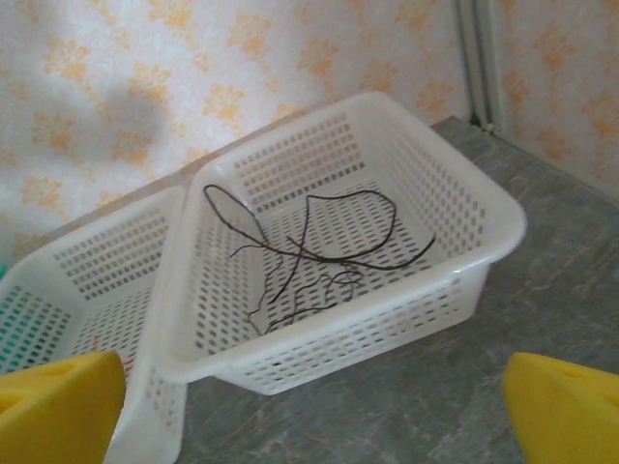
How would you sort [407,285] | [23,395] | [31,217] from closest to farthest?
[23,395] → [407,285] → [31,217]

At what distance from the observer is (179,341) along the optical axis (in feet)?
0.889

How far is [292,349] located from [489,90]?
1.620ft

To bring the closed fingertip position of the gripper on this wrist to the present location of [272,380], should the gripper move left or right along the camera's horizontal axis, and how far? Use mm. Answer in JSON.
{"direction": "left", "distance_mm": 31}

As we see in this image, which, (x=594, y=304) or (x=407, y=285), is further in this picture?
(x=594, y=304)

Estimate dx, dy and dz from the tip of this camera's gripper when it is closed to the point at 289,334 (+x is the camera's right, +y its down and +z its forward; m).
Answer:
(-0.015, 0.028, 0.132)

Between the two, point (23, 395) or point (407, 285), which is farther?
point (407, 285)

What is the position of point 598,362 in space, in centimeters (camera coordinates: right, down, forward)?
(18.9, 8.8, 24.8)

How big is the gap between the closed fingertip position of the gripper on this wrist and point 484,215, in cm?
21.1

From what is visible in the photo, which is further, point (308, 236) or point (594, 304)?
point (308, 236)

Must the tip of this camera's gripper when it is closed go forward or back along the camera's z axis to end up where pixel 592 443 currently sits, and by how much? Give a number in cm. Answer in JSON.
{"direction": "back", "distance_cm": 2.8}

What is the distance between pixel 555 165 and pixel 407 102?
0.723ft

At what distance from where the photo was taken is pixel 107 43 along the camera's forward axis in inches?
17.79

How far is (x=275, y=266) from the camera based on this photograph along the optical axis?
1.465 feet

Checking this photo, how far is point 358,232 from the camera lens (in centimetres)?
43.7

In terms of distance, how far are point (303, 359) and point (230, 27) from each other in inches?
16.19

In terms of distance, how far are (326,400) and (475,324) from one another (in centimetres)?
13.4

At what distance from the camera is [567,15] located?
37.7 cm

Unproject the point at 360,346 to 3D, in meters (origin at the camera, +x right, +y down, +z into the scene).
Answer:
(0.035, 0.087, 0.280)

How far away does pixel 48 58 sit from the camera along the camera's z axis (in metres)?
0.447

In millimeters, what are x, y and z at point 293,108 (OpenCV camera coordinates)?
(-28, -171, 537)

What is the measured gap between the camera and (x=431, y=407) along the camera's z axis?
0.266 meters

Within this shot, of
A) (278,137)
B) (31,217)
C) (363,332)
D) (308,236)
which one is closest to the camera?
(363,332)

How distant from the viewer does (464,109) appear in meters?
0.585

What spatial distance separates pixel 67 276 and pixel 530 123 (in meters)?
0.665

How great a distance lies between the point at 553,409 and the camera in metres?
0.075

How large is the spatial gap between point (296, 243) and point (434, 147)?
0.680ft
